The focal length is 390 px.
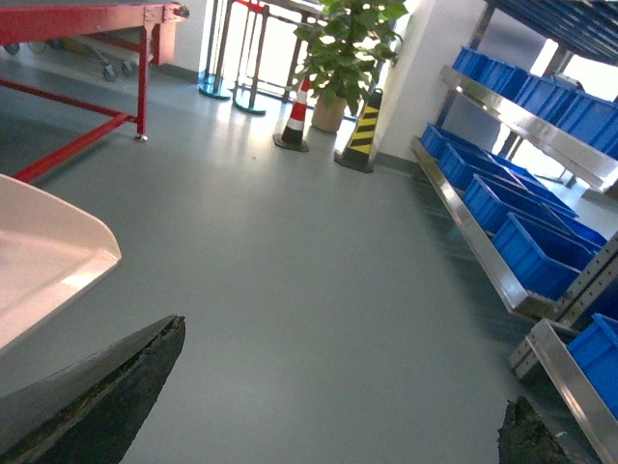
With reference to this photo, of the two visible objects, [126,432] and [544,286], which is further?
[544,286]

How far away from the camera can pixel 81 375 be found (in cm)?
7.4

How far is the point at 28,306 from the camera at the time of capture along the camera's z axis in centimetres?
26.0

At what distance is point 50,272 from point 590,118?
1.719m

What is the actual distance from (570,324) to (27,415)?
5.648ft

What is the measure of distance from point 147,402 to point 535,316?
174.9cm

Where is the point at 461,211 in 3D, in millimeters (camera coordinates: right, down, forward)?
(793, -152, 2121)

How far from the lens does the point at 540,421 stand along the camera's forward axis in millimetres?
85

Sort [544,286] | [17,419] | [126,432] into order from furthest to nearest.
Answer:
[544,286]
[126,432]
[17,419]

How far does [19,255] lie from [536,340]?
155.0 cm

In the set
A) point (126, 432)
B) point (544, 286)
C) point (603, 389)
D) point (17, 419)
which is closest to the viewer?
point (17, 419)

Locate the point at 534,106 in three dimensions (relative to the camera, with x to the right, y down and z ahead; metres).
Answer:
(1.005, -0.610, 1.776)

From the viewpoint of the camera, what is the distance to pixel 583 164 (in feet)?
4.508

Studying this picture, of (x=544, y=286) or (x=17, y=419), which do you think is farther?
(x=544, y=286)

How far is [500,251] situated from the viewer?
5.758 feet

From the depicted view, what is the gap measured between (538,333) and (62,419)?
1.615m

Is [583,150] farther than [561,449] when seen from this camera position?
Yes

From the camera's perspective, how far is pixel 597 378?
46.11 inches

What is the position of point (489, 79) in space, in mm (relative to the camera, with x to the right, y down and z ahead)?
(998, -922, 2229)

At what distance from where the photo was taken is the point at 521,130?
1775 millimetres

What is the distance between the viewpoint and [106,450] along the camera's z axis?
0.076m

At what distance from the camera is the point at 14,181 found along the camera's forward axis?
1.031 ft

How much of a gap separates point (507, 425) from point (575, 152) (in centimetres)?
165.3
